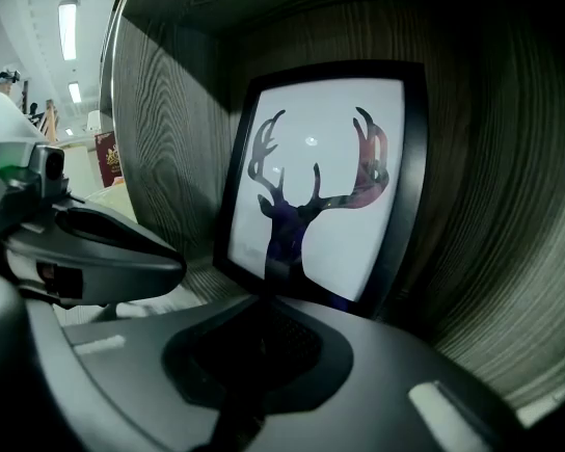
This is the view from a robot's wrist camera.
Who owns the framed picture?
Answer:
I can't tell who owns it from the photo.
the surface at [183, 184] vs the surface at [306, 185], which is further away
Answer:
surface at [183, 184]
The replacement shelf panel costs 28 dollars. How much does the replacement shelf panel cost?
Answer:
It costs 28 dollars.
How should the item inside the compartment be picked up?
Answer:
Grip its edge gently and keep it steady.
Find the distance between the cubby at [166, 135] and the camera. Use centimetres. Roughly is fine. Digits only.
Answer:
11
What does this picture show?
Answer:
A gripper's wide-angle camera looks into a dark wood-grain compartment holding a black-framed picture of a deer silhouette, with a bright room visible to the left.
